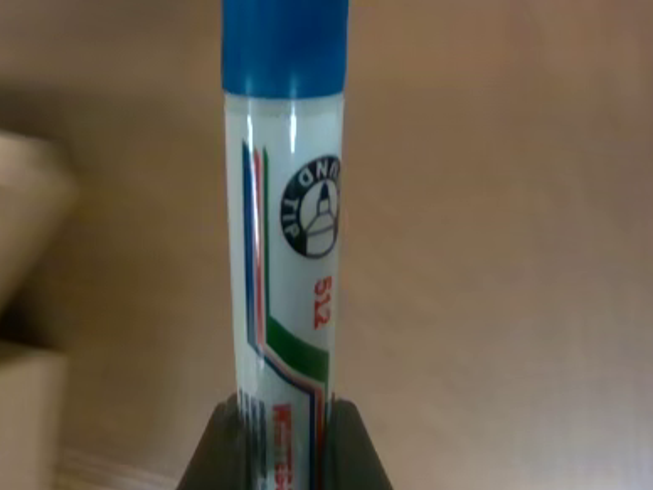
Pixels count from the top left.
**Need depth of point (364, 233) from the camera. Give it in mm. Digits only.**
317

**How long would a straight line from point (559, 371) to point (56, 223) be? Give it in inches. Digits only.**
13

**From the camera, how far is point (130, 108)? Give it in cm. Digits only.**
35

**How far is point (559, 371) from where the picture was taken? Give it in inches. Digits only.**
12

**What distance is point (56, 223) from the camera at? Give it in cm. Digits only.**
36

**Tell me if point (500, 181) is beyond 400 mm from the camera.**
No.

